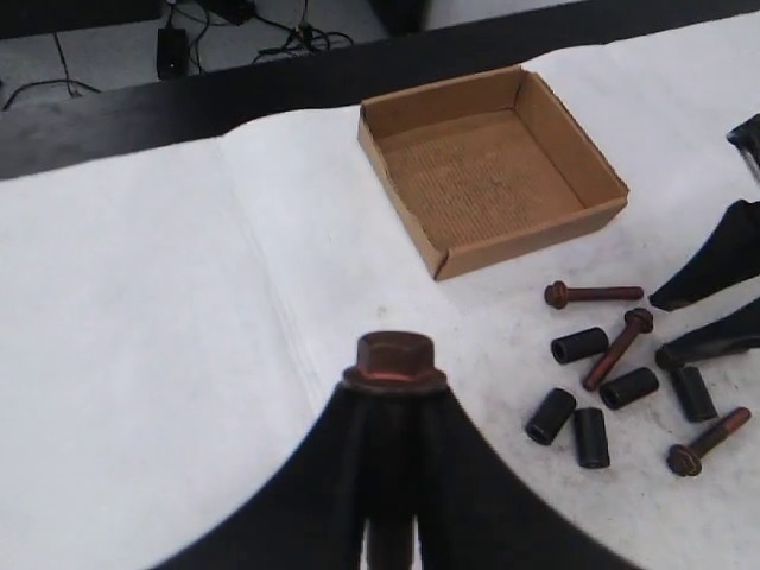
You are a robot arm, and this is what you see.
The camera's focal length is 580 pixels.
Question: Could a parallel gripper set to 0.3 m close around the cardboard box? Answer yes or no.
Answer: yes

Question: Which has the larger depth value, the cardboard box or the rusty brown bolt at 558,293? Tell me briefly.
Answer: I think the cardboard box.

